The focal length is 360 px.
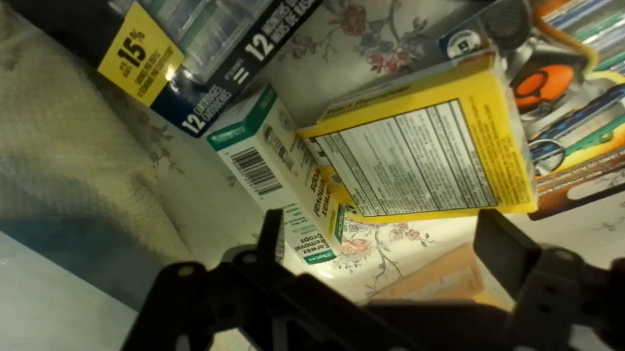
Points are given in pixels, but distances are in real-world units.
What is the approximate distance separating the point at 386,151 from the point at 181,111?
0.110 meters

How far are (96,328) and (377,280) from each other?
0.204 meters

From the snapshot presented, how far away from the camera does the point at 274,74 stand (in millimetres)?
199

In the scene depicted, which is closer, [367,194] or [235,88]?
[235,88]

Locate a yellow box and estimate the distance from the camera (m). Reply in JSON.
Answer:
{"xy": [415, 156], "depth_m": 0.177}

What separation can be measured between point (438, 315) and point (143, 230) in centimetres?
20.3

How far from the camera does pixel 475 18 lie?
0.155 meters

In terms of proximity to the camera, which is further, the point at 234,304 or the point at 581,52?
the point at 581,52

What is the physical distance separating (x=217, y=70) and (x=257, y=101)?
0.079 feet

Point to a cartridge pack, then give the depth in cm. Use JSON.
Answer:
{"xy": [215, 63], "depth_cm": 17.4}

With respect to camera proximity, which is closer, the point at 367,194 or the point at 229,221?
the point at 367,194

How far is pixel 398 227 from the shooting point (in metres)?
0.259

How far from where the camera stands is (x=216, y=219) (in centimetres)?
26.5

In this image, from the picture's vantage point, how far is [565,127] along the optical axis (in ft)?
0.590

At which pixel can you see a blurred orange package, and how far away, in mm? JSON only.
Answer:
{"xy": [434, 278], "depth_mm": 263}

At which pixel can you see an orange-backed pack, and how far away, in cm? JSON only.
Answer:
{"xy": [576, 161], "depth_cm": 19.2}

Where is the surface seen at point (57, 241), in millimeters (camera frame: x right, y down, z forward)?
(-126, 31, 175)

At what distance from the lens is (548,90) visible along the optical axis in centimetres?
16.9

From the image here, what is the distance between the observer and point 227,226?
269 millimetres

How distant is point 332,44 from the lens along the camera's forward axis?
0.614 feet

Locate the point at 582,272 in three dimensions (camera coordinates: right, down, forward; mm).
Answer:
(81, 29, 109)
